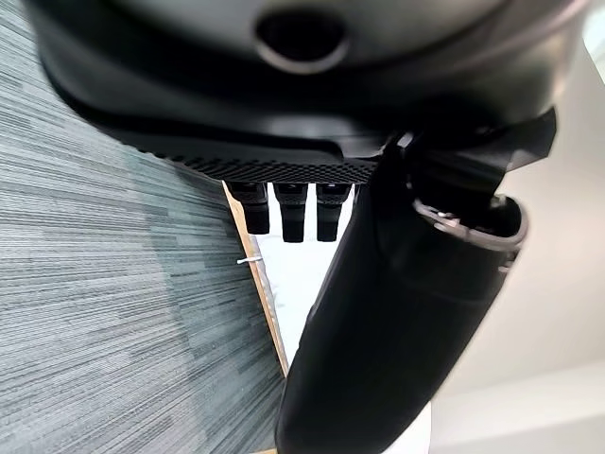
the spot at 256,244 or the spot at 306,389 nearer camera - The spot at 306,389
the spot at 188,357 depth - 32.5 inches
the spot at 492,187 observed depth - 2.5 inches
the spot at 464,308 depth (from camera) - 2.5 inches
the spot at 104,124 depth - 2.4 inches
